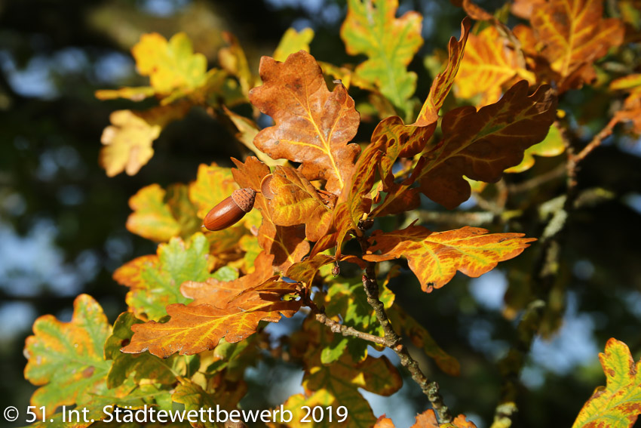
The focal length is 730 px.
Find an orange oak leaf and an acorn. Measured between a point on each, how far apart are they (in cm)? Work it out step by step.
Orange oak leaf: at (213, 322), depth ≈ 31.6 cm
Acorn: at (230, 210), depth ≈ 32.4 cm
Offset across the image ≈ 4.9 cm
Depth offset = 32.4 - 31.6 = 0.8 cm
Total distance = √(offset across the image² + depth offset²) = √(4.9² + 0.8²) = 5.0 cm
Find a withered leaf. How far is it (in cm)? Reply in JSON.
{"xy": [307, 120], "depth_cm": 32.5}
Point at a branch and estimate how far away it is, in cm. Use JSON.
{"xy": [395, 338], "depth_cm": 33.0}
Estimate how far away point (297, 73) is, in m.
0.323
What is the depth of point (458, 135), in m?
0.323
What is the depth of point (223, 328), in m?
0.312
